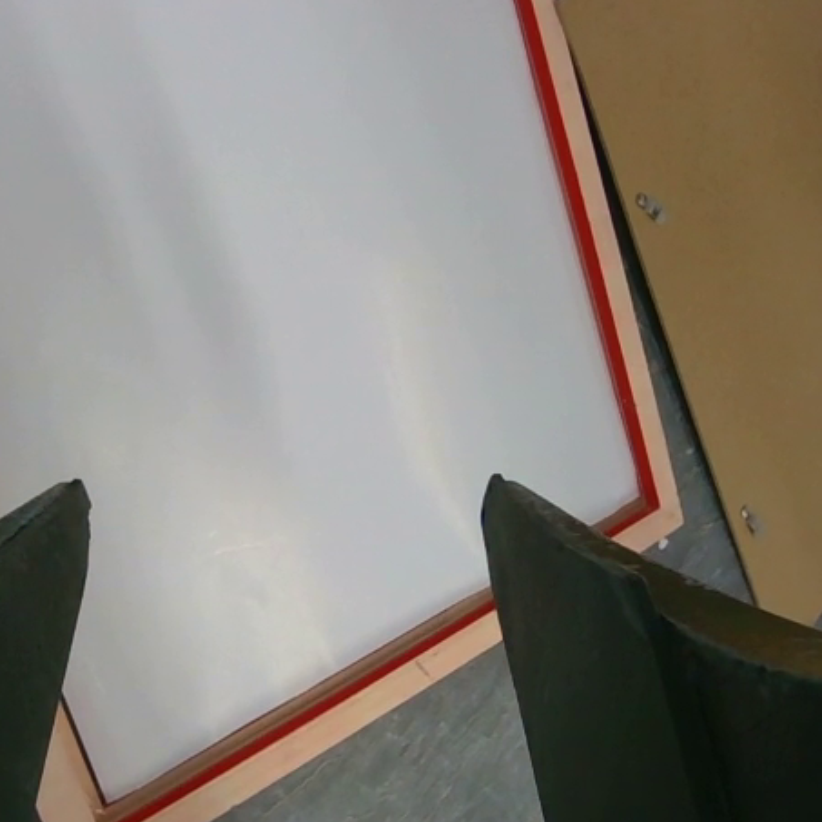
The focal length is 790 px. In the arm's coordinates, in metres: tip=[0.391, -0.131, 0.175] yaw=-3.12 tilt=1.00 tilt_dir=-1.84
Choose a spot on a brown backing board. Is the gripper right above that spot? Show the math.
Brown backing board: at (757, 64)
Spot straight below the gripper: (113, 472)
Offset right in the picture ~ 0.350 m
Offset up in the picture ~ 0.221 m
Picture right, in the arm's axes = (cos(yaw), sin(yaw)) = (cos(-3.12), sin(-3.12)) = (-1.000, -0.022)
Picture up, in the arm's axes = (-sin(yaw), cos(yaw)) = (0.022, -1.000)
Move = offset right * picture right + offset up * picture up = 0.350 * (-1.000, -0.022) + 0.221 * (0.022, -1.000) = (-0.345, -0.229) m
Goal = tip + move = (0.391, -0.131) + (-0.345, -0.229) = (0.046, -0.360) m
Length of the move = sqrt((-0.345)**2 + (-0.229)**2) = 0.414 m
Lined up (within 0.02 m)? 0.414 >= 0.02, so no
